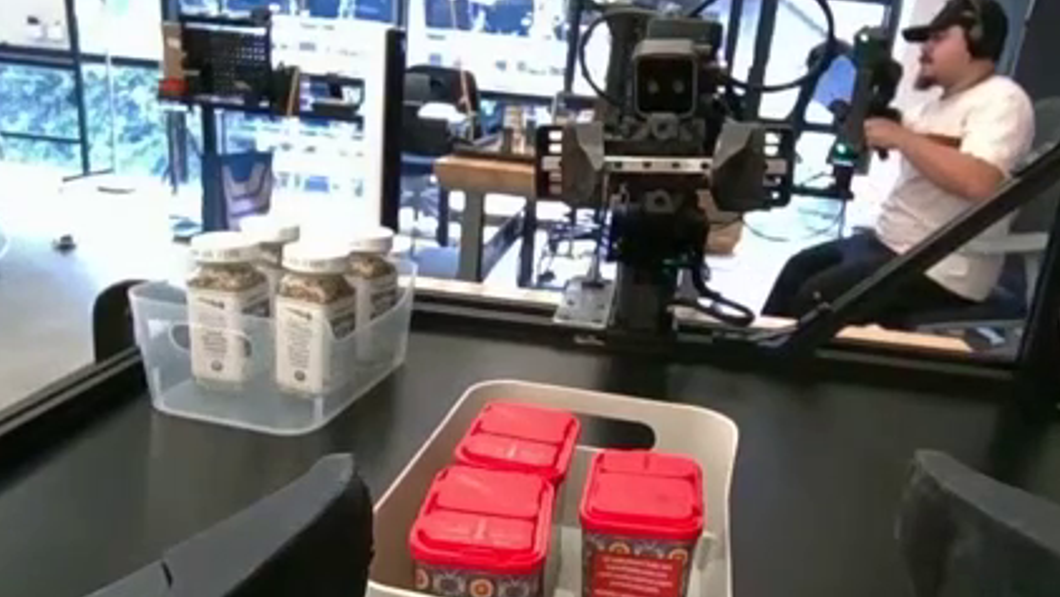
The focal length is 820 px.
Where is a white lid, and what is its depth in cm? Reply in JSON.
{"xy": [217, 245], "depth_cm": 52.2}
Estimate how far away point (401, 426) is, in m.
0.48
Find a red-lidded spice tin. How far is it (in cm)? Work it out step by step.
Pixel: (643, 487)
Edges: (583, 530), (692, 551)
Size in the image = √((692 - 583)² + (551 - 530)²) = 111 px
Real size ≈ 4.1 cm
Depth = focal length × real size / size in the image = 820 × 4.1 / 111 = 30.3 cm
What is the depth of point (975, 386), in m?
0.60
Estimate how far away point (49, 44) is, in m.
3.02
